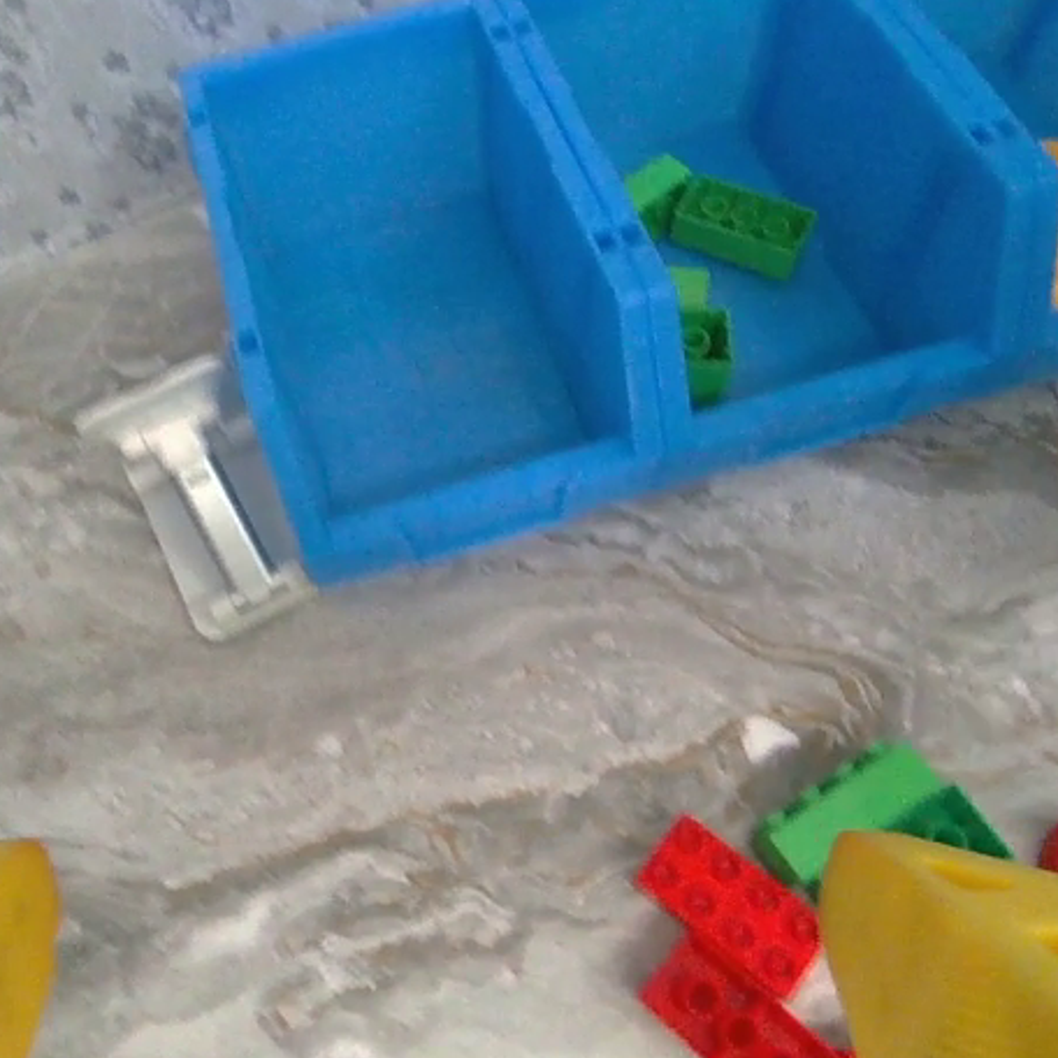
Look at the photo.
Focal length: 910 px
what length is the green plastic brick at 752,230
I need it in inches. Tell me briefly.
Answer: Approximately 2.6 in.
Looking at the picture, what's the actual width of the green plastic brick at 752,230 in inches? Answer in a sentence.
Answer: It's about 1.5 in across.
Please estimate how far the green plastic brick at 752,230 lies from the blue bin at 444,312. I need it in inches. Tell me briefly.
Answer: roughly 6.3 in
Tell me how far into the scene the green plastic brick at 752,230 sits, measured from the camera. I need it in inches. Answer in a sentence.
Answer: It's about 18.0 in away.
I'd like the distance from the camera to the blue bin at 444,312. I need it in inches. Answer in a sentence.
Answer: I'd say 18.9 in.
